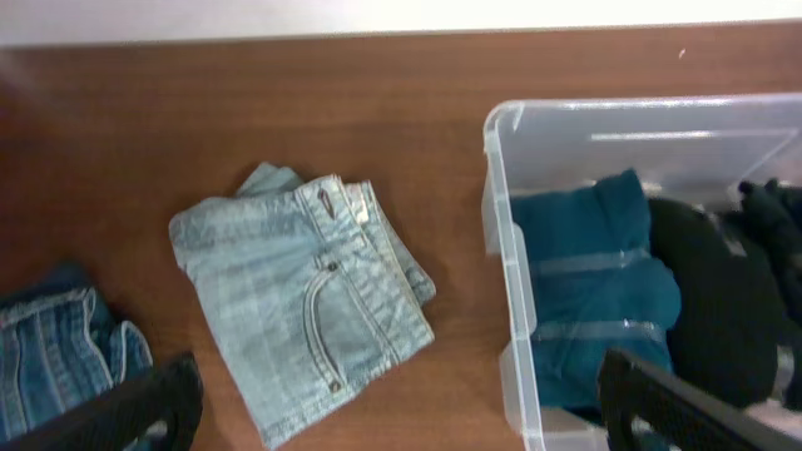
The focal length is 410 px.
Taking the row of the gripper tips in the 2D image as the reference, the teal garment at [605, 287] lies above it.
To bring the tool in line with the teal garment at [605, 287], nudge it right.
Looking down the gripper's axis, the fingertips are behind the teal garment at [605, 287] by 211mm.
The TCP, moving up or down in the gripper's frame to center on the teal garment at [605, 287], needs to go 122mm down.
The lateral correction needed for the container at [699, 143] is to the right.
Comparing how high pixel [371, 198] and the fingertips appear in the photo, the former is higher.
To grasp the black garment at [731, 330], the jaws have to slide right.
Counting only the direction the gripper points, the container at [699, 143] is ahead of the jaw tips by 298mm.
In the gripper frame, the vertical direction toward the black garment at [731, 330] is down.
